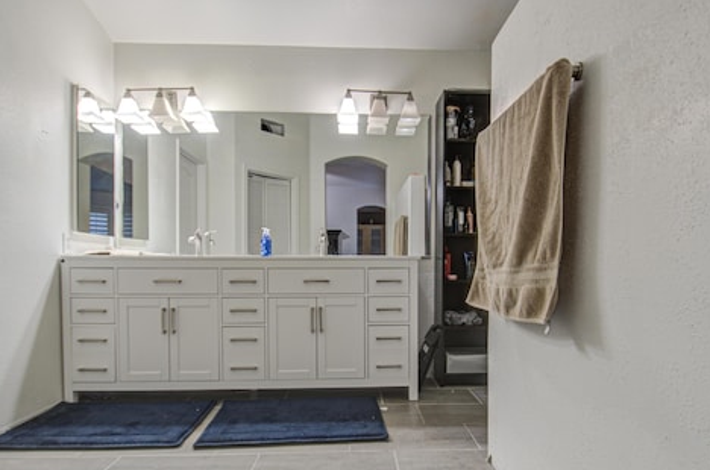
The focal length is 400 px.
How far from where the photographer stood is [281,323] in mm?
2458

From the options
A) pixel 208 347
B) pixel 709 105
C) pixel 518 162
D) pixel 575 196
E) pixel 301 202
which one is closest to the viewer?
pixel 709 105

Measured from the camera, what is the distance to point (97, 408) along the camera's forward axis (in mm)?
2317

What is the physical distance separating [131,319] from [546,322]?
7.71ft

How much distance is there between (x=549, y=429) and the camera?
3.69 ft

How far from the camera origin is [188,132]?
308 cm

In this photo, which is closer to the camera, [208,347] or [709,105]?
[709,105]

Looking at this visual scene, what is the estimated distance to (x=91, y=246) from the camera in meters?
2.73

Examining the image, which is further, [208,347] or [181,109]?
[181,109]

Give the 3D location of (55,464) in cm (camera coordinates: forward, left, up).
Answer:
(169, 126, -97)

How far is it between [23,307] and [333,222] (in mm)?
1829

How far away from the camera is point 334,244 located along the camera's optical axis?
295cm

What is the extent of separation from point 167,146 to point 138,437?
2028mm

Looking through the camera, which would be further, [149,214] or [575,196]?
[149,214]

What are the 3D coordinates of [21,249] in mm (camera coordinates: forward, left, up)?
(2156, 1713, -84)

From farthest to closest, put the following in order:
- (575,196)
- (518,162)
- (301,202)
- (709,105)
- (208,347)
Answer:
(301,202) > (208,347) > (518,162) > (575,196) > (709,105)

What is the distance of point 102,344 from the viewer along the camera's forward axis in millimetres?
2439

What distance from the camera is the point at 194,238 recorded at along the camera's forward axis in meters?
2.97

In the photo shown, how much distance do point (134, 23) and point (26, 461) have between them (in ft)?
8.78

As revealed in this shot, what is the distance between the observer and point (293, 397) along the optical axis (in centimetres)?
247

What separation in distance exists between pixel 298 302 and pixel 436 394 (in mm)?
1092

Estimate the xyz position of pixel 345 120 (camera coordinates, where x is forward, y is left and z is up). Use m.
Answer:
(3.07, 0.06, 0.85)

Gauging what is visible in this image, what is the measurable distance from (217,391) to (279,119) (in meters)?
1.99
